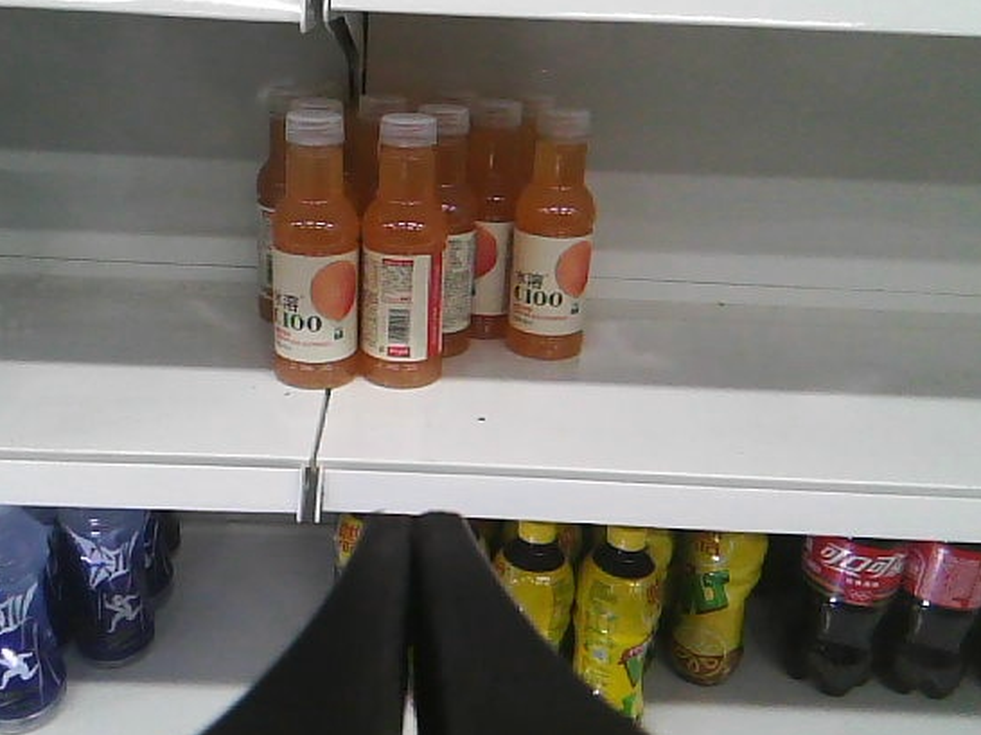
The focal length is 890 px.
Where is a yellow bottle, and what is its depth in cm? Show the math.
Position in the image: (723, 563)
Edges: (674, 603), (744, 610)
Apparent size = √((744 − 674)² + (610 − 603)²) = 70 px
Actual size ≈ 5.8 cm
Depth = focal length × actual size ÷ apparent size = 890 × 5.8 ÷ 70 = 73.7 cm
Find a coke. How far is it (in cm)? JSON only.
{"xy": [850, 586], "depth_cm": 75.5}
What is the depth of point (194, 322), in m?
0.778
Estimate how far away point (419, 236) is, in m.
0.631
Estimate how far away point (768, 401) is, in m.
0.679
